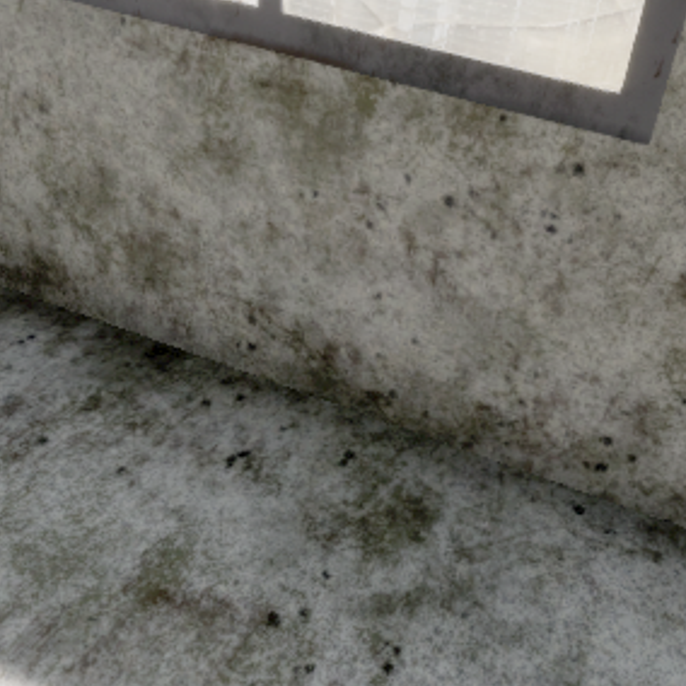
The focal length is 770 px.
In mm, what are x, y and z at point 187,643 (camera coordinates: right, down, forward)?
(-232, 460, 1369)

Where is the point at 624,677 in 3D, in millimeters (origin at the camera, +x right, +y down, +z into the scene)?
(484, 555, 1359)

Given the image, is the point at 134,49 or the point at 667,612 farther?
the point at 134,49

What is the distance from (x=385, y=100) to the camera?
4.85 ft

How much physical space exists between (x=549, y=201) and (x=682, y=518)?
2.47 feet

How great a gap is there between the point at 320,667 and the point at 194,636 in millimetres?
209

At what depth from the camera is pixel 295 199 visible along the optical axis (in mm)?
1678

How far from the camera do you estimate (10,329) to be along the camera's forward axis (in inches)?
80.1

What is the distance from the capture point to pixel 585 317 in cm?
152

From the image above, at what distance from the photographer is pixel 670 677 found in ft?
4.47

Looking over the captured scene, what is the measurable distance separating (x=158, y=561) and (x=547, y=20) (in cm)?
1115

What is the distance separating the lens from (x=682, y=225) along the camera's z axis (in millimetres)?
1345

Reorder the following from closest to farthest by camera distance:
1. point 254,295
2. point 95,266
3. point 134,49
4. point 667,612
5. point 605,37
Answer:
point 667,612, point 134,49, point 254,295, point 95,266, point 605,37

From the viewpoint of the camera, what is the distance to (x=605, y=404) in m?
1.59

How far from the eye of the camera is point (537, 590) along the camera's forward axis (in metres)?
1.49

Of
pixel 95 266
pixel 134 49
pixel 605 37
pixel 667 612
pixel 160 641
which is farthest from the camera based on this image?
pixel 605 37

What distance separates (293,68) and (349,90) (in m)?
0.13

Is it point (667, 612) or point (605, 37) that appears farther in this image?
point (605, 37)

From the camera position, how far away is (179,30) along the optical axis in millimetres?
1603

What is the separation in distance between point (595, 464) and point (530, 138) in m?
0.73

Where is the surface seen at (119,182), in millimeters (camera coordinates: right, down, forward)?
(-511, -388, 1863)

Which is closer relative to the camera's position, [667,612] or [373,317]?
[667,612]

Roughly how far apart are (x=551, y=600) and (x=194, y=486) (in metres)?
0.72
